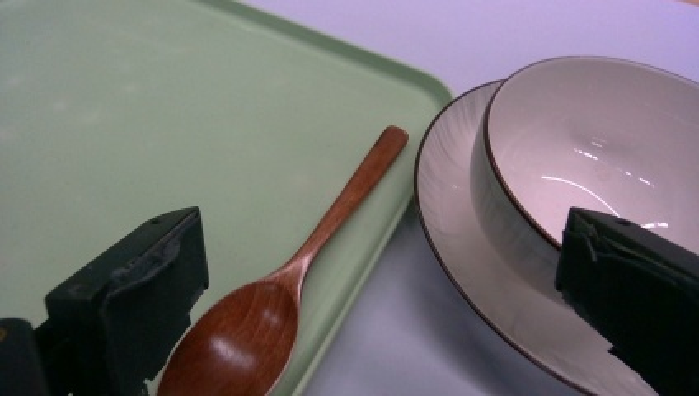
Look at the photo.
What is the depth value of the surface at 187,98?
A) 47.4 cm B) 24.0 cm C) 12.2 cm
B
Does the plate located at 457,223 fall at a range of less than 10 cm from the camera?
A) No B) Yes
A
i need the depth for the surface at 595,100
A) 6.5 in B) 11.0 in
A
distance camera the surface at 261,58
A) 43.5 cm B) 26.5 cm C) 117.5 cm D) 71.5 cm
B
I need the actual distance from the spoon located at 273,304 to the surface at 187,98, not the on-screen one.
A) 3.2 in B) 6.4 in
B
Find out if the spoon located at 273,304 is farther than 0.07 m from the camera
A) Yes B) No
A
